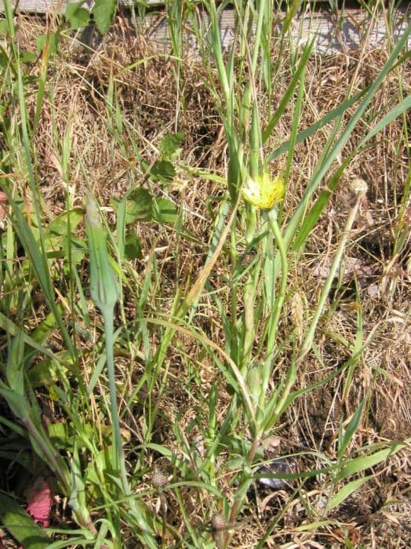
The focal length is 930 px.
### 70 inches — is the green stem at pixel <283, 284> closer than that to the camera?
Yep.

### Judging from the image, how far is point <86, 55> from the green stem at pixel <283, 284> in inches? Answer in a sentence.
As the crow flies, point <86, 55> to the green stem at pixel <283, 284> is 25.5 inches.

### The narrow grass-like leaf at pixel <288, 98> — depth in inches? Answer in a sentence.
Looking through the camera, the narrow grass-like leaf at pixel <288, 98> is about 37.7 inches away.

